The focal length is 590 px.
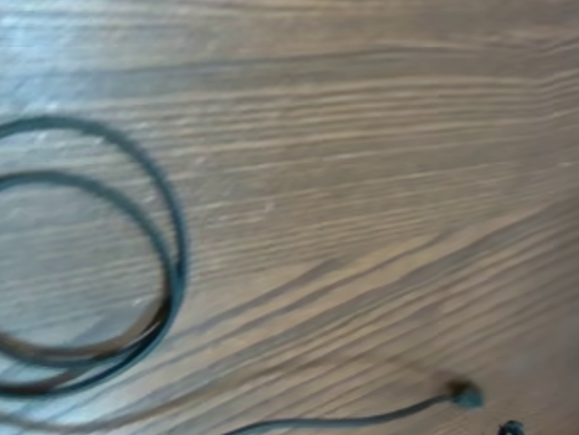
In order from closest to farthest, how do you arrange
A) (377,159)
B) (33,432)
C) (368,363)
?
(33,432) → (377,159) → (368,363)

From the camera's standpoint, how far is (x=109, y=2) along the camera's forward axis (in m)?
0.199

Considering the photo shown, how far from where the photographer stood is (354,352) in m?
0.298

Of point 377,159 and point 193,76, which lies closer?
point 193,76

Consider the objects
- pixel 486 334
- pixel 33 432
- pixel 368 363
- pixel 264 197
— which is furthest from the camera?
pixel 486 334

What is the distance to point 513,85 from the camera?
1.050ft

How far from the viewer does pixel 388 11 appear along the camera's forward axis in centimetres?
26.7

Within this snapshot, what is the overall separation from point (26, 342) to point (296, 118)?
0.461 ft

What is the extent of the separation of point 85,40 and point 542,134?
0.822ft

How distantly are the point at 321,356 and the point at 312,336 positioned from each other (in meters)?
0.013

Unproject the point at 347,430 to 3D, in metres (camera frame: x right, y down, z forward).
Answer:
(0.030, 0.112, 0.307)

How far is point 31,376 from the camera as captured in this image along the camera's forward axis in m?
0.207

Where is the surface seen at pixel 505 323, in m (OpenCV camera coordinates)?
(0.126, 0.064, 0.361)

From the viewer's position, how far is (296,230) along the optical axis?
26.3cm

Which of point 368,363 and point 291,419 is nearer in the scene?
point 291,419

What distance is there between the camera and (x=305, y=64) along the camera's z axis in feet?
0.815

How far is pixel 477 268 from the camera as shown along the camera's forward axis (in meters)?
0.336

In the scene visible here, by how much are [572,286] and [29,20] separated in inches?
13.69

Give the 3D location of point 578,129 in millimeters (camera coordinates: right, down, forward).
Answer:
(161, -49, 358)

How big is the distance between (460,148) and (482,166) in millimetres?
20

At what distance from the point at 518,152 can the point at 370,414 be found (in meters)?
0.160

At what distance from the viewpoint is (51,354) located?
0.211 meters
